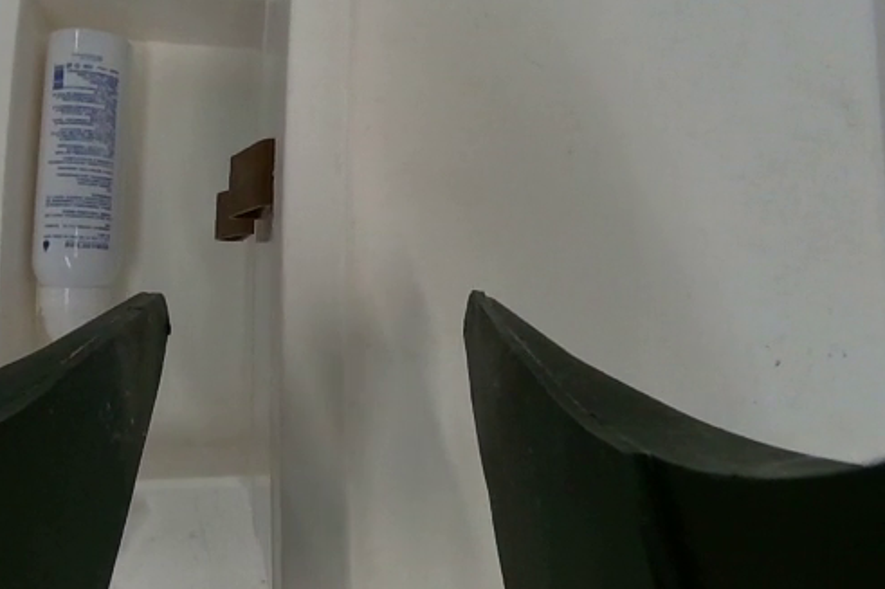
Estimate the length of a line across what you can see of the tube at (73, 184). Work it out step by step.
Actual span ~ 3.9 cm
Endpoints: (37, 183), (120, 186)
Span in the image = sqrt((120 - 37)**2 + (186 - 183)**2) = 83 px
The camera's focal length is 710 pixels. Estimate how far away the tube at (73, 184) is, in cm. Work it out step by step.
Depth = focal length * actual span / span in the image = 710 * 3.9 / 83 = 33.4 cm
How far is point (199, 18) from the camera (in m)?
0.381
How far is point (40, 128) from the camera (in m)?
0.357
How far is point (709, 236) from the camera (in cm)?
19.8
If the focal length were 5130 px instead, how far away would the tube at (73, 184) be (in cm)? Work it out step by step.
Depth = focal length * actual span / span in the image = 5130 * 3.9 / 83 = 241.0 cm
